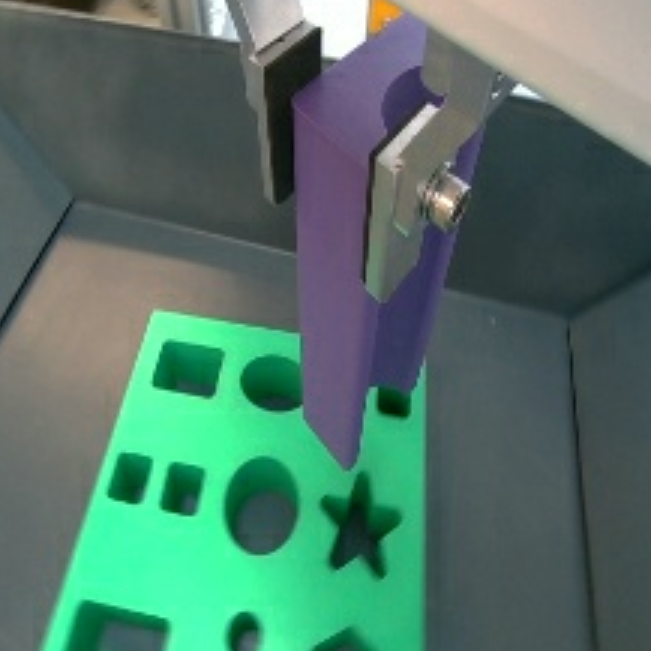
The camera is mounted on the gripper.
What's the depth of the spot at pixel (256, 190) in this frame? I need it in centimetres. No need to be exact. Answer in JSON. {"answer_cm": 46}
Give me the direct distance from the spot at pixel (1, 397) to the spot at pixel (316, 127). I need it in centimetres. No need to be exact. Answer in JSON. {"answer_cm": 41}
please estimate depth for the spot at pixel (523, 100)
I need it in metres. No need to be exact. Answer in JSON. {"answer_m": 0.37}
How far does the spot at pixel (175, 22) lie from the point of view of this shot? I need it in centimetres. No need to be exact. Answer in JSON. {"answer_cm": 46}
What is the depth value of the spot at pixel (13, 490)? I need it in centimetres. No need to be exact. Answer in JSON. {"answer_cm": 37}
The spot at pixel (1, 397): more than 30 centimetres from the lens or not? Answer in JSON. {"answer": true}
